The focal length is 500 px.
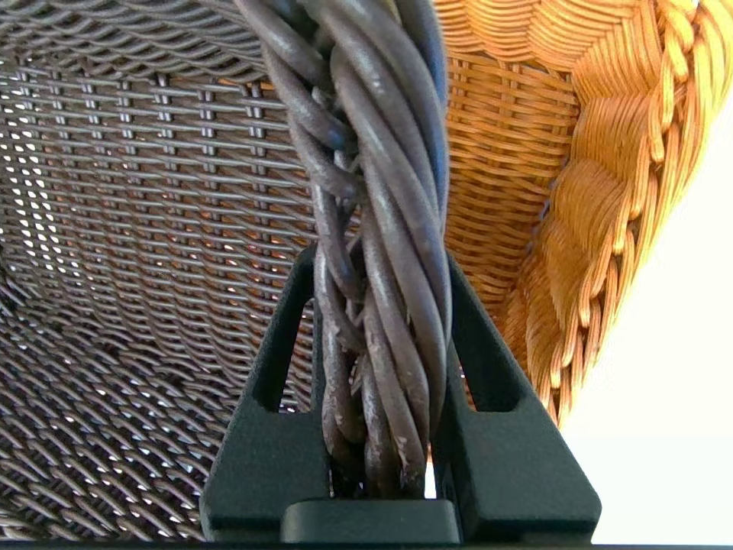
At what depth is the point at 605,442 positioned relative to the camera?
1.025 feet

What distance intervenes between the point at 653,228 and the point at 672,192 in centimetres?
1.0

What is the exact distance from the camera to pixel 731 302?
26.0 centimetres

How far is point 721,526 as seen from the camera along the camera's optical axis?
0.297 meters

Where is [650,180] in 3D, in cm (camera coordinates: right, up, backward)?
(7.2, 2.4, -13.2)

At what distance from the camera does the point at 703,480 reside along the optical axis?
11.58 inches

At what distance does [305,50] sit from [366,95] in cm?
1.3

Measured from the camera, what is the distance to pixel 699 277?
0.856 ft

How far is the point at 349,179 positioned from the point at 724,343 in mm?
263

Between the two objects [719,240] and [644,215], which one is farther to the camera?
[719,240]

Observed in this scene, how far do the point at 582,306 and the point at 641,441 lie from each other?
0.649ft

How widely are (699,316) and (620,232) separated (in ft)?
0.548

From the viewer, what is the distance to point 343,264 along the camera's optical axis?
93 mm

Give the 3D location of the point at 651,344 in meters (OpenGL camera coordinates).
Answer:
(0.155, -0.038, -0.283)

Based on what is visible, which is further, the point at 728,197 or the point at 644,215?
the point at 728,197

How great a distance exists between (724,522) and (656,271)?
152 millimetres

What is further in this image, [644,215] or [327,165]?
[644,215]

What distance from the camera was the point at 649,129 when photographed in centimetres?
12.8

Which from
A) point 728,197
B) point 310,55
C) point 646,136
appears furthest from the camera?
point 728,197

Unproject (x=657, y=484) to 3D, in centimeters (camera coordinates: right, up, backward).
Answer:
(17.1, -12.4, -30.6)

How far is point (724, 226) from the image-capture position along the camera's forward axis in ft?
0.814

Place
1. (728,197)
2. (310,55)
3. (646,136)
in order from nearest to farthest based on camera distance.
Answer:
(310,55)
(646,136)
(728,197)

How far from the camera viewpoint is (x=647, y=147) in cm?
13.0
